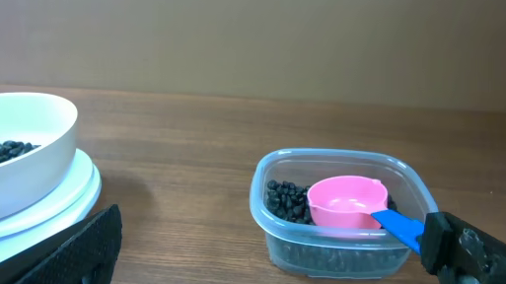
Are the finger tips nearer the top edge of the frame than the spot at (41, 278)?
yes
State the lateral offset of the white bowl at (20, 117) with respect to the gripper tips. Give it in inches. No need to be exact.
12 in left
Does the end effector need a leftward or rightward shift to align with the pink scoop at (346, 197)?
right
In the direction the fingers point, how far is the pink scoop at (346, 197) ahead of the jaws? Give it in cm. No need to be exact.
19 cm
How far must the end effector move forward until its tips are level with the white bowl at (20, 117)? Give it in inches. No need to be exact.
10 in
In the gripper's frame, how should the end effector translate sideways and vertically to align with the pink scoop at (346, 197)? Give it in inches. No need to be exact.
3 in right, then 6 in down
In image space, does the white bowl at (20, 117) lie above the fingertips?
yes
